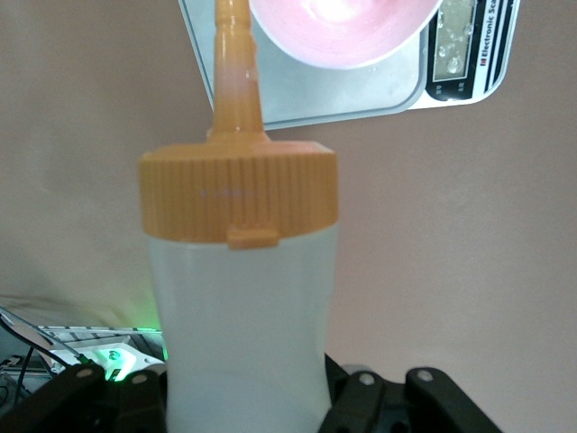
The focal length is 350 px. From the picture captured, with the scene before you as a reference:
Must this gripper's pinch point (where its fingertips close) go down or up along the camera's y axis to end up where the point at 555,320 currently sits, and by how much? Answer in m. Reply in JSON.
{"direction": "down", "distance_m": 0.052}

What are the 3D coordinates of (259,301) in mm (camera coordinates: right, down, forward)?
(-7, 19, 79)

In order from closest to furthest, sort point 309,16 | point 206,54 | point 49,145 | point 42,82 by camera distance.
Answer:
1. point 309,16
2. point 206,54
3. point 42,82
4. point 49,145

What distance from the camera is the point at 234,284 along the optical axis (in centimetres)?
7.7

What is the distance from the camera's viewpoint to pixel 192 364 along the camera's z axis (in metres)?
0.08

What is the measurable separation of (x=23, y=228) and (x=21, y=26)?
0.24m

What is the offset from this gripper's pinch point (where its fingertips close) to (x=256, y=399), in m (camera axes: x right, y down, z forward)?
(0.002, -0.015, -0.079)

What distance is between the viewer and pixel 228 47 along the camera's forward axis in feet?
0.35

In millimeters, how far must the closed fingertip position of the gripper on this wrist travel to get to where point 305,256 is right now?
198

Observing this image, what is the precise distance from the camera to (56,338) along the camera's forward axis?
1.797 ft

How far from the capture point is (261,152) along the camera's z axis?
0.08 metres

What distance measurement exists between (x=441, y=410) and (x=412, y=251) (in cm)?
27.1

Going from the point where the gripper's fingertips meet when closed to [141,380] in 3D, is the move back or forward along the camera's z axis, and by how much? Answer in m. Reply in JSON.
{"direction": "back", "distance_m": 0.053}

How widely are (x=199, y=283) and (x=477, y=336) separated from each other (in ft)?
1.41

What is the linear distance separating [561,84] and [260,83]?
8.25 inches

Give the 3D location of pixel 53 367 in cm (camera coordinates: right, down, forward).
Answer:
(-38.0, 23.9, 55.3)

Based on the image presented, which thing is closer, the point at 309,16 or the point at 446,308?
the point at 309,16

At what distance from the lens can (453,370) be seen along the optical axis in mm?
455

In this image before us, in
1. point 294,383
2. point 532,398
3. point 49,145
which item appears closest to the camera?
point 294,383

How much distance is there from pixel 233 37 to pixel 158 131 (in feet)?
0.69

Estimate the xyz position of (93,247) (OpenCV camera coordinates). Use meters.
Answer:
(-0.233, 0.035, 0.409)

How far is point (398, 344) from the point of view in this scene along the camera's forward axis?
43.8 centimetres

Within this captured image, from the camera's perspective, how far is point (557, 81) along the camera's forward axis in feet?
0.79

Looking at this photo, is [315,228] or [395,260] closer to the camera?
[315,228]

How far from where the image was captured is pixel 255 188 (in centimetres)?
7.4

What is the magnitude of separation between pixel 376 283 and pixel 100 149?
30.9cm

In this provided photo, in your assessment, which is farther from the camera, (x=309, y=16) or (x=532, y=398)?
(x=532, y=398)
